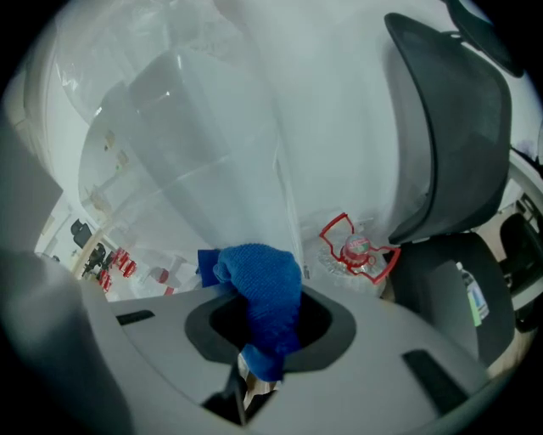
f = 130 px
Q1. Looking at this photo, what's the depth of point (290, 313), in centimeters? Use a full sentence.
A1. Point (290, 313) sits 6 cm from the camera.

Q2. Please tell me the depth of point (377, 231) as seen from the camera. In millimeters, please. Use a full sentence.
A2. From where the picture was taken, point (377, 231) is about 419 mm away.

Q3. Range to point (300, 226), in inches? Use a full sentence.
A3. The depth of point (300, 226) is 17 in.

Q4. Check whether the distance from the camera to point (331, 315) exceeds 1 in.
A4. Yes.

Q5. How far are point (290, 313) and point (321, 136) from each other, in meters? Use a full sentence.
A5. The actual distance between point (290, 313) and point (321, 136) is close to 0.32 m.

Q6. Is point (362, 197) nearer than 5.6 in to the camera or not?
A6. No.

